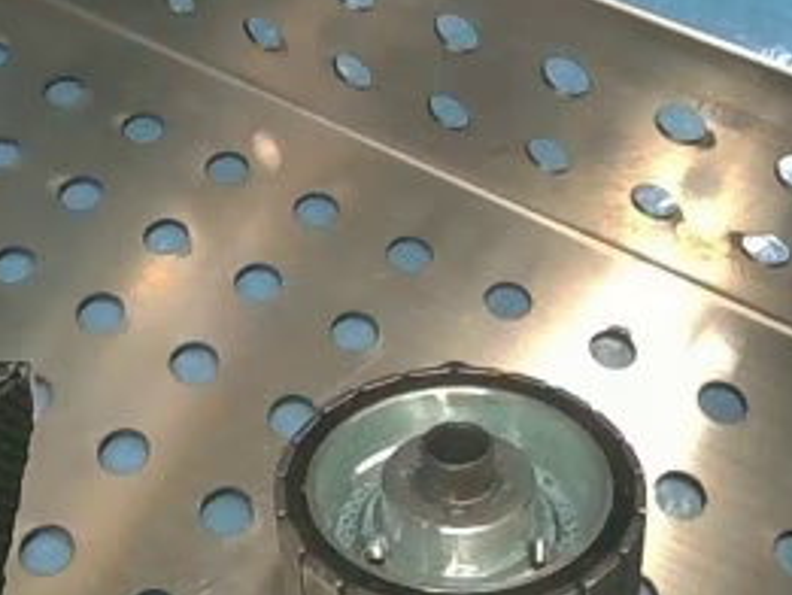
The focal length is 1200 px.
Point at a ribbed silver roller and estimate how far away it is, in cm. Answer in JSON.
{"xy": [456, 502], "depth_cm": 12.7}
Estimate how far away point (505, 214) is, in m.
0.187
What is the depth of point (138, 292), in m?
0.179
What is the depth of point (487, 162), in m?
0.187
